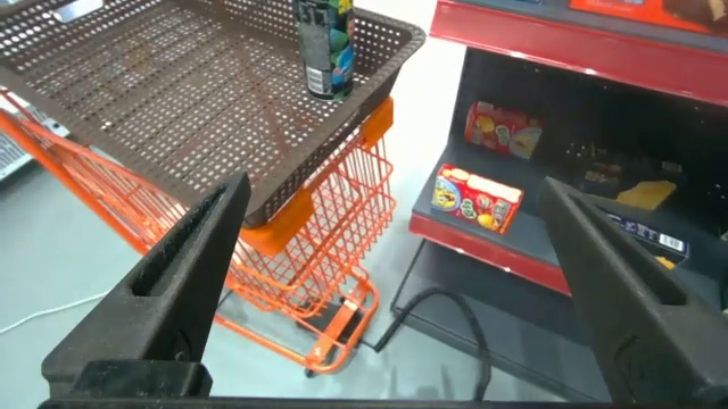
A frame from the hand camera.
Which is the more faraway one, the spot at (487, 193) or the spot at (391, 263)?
spot at (391, 263)
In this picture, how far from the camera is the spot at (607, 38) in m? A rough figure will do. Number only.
0.31
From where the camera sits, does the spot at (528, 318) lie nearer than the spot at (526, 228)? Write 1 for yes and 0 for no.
0
